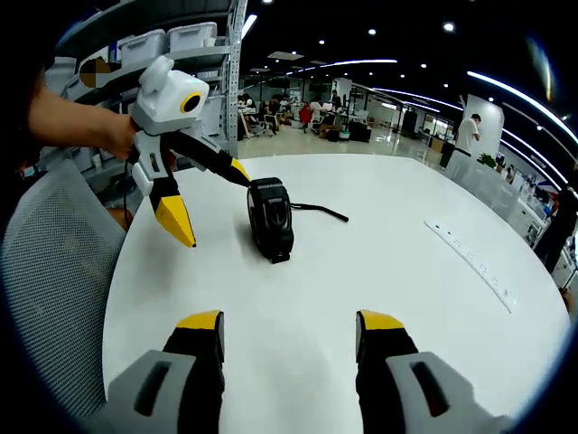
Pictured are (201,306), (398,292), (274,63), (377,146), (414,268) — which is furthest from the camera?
(274,63)

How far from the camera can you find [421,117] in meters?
4.509

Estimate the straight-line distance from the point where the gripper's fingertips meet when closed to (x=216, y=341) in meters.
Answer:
0.067

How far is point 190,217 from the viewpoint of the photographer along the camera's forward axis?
31.0 centimetres

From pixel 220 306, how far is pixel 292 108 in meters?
6.268

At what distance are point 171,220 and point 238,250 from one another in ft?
0.415

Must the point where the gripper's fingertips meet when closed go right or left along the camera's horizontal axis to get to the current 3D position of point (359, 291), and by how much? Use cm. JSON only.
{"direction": "right", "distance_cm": 8.0}

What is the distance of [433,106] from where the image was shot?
4175mm

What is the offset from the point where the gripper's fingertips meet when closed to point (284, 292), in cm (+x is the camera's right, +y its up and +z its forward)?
(-1.1, -1.4, 8.3)

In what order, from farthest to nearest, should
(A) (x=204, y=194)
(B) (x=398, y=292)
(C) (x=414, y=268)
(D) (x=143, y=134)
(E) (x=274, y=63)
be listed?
(E) (x=274, y=63) > (A) (x=204, y=194) > (C) (x=414, y=268) > (B) (x=398, y=292) > (D) (x=143, y=134)

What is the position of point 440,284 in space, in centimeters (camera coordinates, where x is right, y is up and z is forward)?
(22.7, -9.0, 21.6)

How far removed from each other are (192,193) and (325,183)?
0.312 metres

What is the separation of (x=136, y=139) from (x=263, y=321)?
22.8 cm

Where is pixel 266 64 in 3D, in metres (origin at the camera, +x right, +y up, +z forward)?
(-0.791, 5.223, 4.568)

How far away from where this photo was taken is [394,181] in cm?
52.8

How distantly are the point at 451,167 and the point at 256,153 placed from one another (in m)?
3.040

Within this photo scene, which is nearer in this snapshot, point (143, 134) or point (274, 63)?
point (143, 134)

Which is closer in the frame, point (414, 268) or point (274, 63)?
point (414, 268)

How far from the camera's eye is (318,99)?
519.0 centimetres

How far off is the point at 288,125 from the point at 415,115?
14.026ft

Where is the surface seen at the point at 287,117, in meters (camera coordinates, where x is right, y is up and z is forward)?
(-0.107, 3.264, 5.128)

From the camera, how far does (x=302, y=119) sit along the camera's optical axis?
487.1 cm

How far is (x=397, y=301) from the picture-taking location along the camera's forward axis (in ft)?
0.652

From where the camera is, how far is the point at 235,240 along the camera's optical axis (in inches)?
10.71

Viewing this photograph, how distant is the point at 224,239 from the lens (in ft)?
0.896

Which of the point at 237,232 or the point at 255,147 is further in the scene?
the point at 255,147

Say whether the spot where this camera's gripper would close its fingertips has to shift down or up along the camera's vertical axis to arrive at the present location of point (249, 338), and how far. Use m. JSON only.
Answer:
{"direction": "down", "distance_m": 0.048}
